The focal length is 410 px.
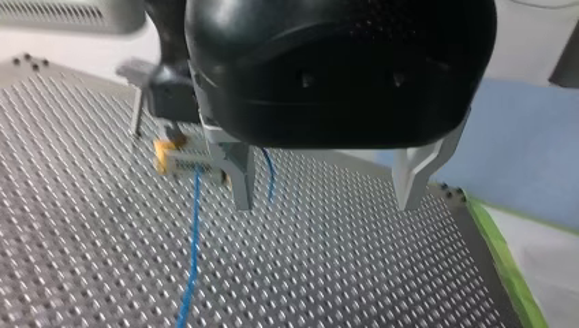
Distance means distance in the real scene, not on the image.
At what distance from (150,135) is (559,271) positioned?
0.656 metres

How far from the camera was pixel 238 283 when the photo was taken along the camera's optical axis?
0.415m

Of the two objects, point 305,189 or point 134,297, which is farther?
point 305,189

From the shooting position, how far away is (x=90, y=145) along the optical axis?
1.762 ft

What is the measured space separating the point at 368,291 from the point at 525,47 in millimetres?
956

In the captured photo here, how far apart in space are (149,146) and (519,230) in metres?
0.631

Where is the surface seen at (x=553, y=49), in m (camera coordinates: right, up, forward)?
(0.695, 0.328, 1.110)

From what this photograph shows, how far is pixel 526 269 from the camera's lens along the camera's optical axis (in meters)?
0.621

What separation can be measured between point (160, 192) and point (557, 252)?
0.653 meters

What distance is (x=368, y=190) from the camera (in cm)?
67.5

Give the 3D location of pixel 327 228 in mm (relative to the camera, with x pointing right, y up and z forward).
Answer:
(45, -73, 544)

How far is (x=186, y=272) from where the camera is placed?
0.405m

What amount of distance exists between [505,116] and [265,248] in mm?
884

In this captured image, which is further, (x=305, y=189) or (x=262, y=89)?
(x=305, y=189)

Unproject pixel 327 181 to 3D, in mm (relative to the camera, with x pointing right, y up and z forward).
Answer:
(54, -13, 657)

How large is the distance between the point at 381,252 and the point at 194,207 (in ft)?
0.802

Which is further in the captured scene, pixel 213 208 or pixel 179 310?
pixel 213 208

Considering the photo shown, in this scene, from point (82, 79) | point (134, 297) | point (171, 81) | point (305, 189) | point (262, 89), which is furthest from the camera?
point (82, 79)

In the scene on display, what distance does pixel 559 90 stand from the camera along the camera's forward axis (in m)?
1.051

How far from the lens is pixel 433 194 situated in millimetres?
740

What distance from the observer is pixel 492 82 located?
3.555 feet

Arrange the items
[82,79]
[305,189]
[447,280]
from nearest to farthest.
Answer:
[447,280] < [305,189] < [82,79]

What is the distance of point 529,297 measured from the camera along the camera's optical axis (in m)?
0.559
